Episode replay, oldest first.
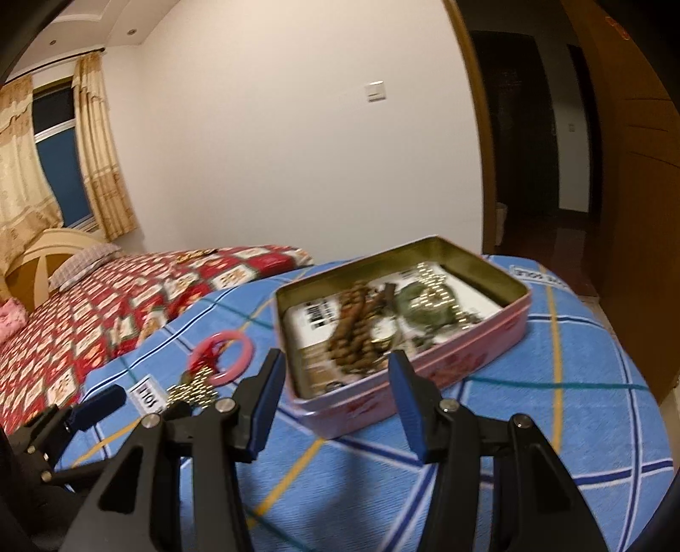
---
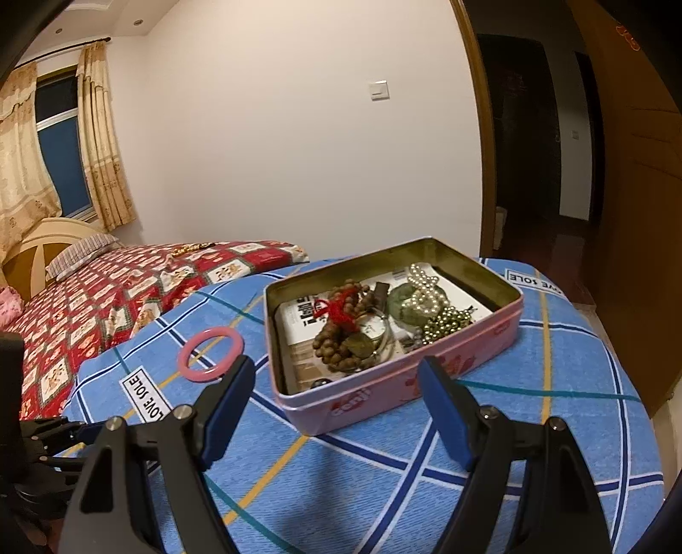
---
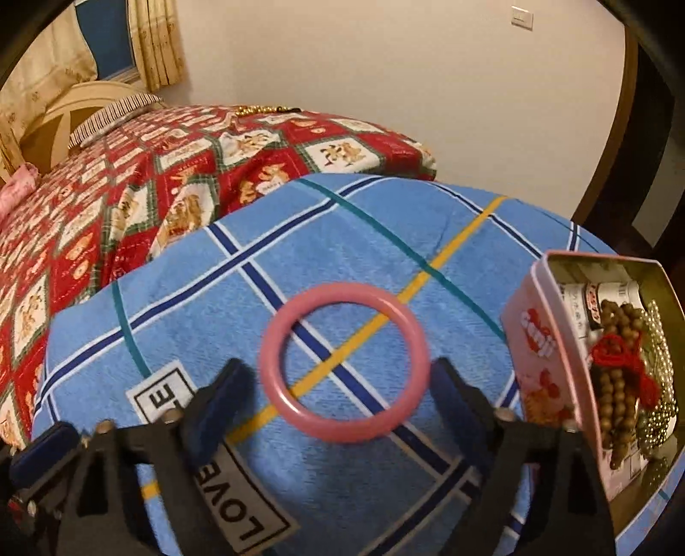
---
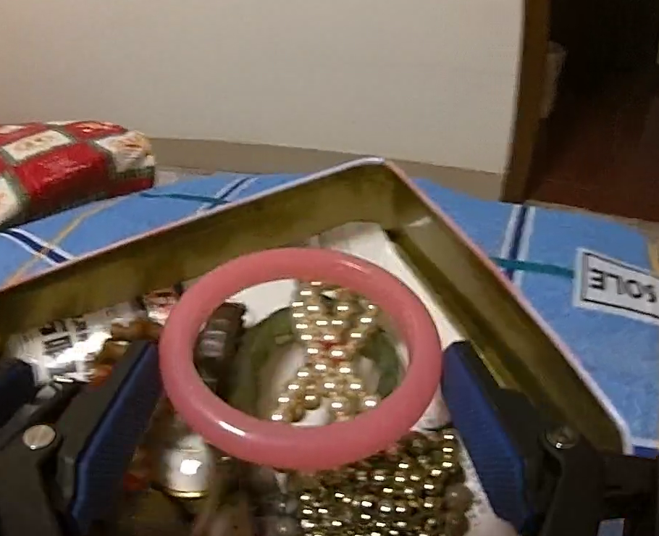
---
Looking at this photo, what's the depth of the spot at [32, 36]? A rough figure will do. Somewhere near 50 inches.
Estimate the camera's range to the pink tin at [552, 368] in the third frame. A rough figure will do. Approximately 3 inches.
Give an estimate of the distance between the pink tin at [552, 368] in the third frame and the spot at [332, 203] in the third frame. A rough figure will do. Somewhere around 6 inches.
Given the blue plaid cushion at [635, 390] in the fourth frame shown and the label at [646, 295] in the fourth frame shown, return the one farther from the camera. The label is more distant.
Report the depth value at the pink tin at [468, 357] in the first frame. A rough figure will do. The pink tin at [468, 357] in the first frame sits about 6 inches away.
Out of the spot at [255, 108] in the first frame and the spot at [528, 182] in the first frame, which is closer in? The spot at [255, 108] in the first frame is nearer the lens.
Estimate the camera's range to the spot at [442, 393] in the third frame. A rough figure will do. Approximately 4 inches.
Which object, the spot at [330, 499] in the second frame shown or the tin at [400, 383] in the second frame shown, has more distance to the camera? The tin at [400, 383] in the second frame shown is the farther one.
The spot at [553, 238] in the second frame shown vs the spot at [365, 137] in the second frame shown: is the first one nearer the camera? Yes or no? No.
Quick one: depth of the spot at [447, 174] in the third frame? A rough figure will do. The spot at [447, 174] in the third frame sits about 43 inches away.
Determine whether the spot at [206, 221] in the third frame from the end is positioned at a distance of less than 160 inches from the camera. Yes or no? Yes.
